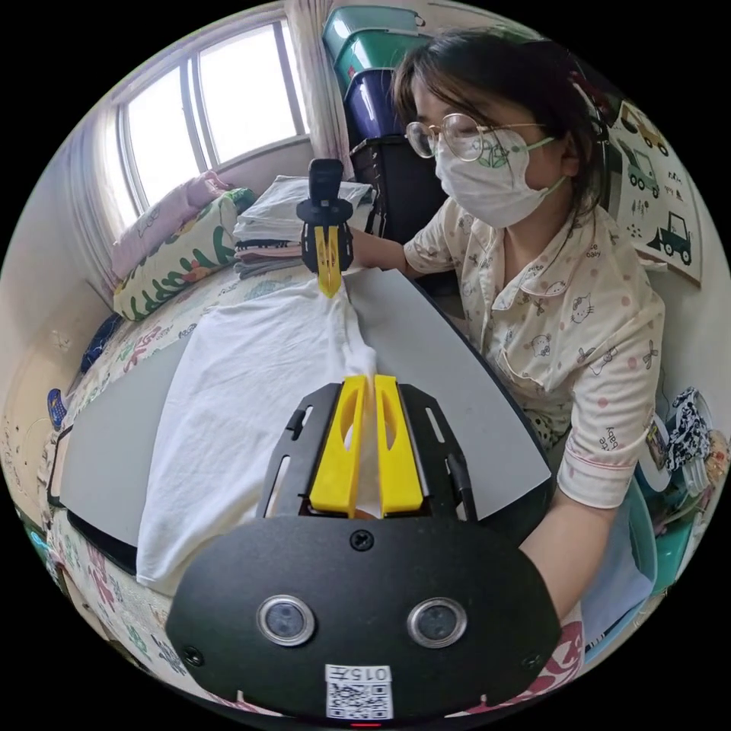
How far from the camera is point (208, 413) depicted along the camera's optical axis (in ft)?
0.823

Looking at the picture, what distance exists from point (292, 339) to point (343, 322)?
85mm

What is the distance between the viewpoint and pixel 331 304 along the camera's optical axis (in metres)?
0.352

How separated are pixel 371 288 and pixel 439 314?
0.498 ft

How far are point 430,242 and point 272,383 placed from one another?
1.401 ft

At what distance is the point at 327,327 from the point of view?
0.318 metres

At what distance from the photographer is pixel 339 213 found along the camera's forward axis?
26.1 centimetres

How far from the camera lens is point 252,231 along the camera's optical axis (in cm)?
51.4

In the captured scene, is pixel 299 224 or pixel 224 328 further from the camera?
pixel 299 224

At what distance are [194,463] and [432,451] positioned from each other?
0.957 feet

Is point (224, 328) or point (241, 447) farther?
point (224, 328)

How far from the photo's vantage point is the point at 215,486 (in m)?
0.186

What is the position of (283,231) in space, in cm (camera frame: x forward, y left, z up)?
(52.5, 25.3, 42.1)

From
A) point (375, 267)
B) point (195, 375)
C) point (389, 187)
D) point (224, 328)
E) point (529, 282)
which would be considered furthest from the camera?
point (389, 187)

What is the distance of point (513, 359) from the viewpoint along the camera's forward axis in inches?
12.53

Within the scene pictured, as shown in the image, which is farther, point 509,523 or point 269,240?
point 269,240

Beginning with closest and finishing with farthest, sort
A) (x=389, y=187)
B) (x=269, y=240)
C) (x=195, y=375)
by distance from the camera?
(x=195, y=375)
(x=269, y=240)
(x=389, y=187)

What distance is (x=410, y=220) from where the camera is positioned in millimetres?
785

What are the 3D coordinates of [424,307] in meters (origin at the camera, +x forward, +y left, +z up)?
(0.327, -0.089, 0.105)

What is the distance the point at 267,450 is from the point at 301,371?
108mm

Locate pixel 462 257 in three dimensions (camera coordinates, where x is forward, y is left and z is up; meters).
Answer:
(0.382, -0.193, 0.238)

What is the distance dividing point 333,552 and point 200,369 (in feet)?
1.322

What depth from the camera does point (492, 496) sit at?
15.2cm
